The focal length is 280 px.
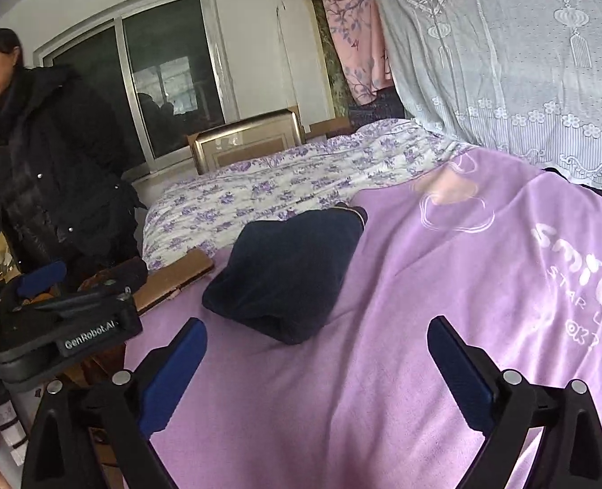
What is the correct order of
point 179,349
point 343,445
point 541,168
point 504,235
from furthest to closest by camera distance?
point 541,168, point 504,235, point 343,445, point 179,349

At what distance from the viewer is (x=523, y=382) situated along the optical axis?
5.6 cm

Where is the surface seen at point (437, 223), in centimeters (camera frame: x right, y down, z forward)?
(22.4, -3.5, 41.5)

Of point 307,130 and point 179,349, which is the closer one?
point 179,349

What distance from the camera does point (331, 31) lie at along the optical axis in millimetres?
1225

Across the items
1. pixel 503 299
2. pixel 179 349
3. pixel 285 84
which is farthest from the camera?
pixel 285 84

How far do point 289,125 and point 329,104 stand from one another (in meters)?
0.30

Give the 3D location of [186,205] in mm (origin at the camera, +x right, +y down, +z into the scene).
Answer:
(-312, -105, 700)

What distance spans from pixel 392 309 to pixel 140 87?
1764 mm

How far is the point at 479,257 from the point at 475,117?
1.940 feet

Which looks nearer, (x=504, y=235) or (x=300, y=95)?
(x=504, y=235)

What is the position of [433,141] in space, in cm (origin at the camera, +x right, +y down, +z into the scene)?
(42.2, -33.1, 76.4)

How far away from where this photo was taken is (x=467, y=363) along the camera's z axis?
73 millimetres

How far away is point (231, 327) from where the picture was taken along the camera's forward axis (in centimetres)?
32.2

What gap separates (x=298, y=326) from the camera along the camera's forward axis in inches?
10.86

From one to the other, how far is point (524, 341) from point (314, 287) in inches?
9.62

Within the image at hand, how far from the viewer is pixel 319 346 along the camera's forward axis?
0.28 metres

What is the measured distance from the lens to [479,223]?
0.39 metres

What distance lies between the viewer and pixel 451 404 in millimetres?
190

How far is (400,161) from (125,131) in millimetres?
1574

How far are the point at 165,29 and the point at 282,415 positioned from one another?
188.1cm

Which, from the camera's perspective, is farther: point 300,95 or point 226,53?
point 300,95

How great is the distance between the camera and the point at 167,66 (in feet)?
4.12
